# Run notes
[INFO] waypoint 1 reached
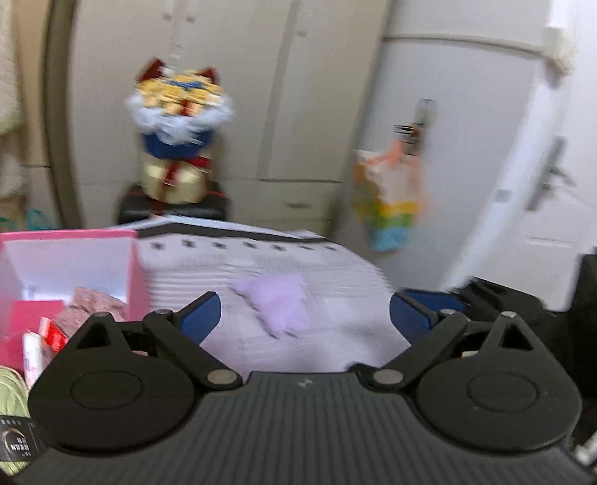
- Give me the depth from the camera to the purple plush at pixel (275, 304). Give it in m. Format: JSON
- {"result_m": 0.339}
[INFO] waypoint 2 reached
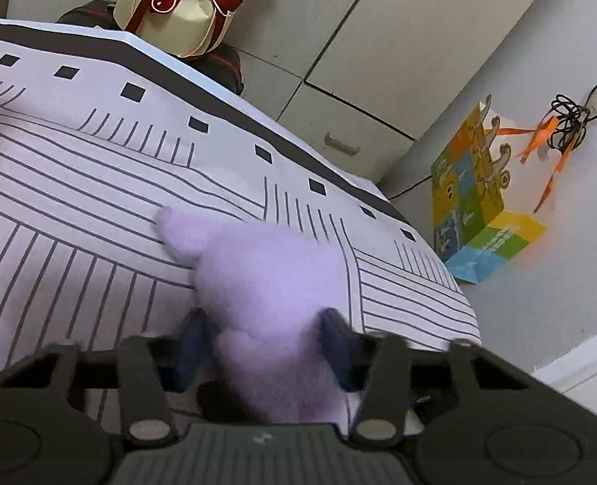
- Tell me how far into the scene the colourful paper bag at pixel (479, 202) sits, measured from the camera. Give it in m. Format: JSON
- {"result_m": 0.549}
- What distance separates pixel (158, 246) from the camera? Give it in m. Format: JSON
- {"result_m": 0.178}
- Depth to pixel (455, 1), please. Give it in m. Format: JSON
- {"result_m": 0.659}
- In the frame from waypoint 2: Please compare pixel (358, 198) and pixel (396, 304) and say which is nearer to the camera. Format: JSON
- {"result": "pixel (396, 304)"}
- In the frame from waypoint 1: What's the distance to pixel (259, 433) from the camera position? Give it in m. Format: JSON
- {"result_m": 0.043}
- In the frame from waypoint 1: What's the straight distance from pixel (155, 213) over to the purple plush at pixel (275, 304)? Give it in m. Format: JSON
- {"result_m": 0.544}
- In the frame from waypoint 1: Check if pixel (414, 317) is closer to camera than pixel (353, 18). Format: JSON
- {"result": true}
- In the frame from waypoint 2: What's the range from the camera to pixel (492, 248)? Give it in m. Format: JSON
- {"result_m": 0.565}
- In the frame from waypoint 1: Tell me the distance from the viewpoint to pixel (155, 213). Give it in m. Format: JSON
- {"result_m": 0.709}
